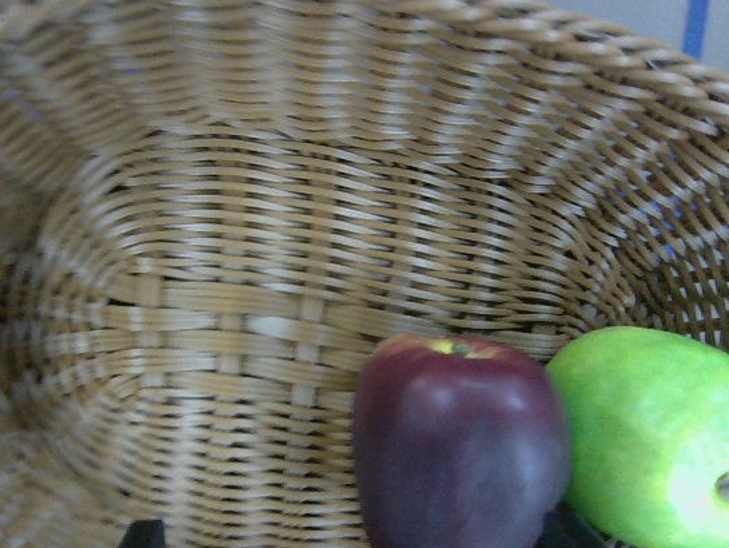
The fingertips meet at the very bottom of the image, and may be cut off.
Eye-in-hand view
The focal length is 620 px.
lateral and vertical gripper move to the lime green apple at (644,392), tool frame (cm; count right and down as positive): [+10.2, -2.4]
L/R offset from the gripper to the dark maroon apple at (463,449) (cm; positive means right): +3.6
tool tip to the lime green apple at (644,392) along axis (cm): 5.0
